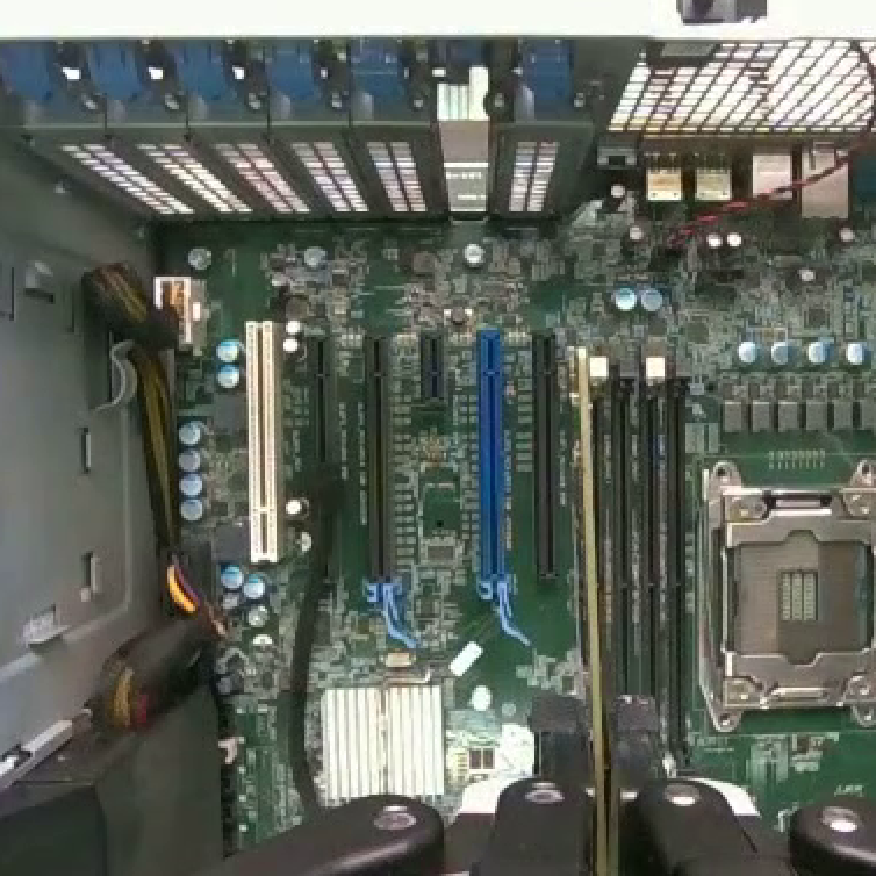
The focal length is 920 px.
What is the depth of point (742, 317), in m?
0.347
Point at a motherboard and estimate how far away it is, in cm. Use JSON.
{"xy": [709, 456], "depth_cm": 34.8}
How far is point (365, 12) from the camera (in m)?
0.187
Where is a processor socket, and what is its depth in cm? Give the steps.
Pixel: (798, 563)
Edges: (796, 491), (796, 707)
Apparent size = 707 − 491 = 216 px
Actual size ≈ 8.2 cm
Depth = focal length × actual size / apparent size = 920 × 8.2 / 216 = 34.9 cm
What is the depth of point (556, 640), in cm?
34.6
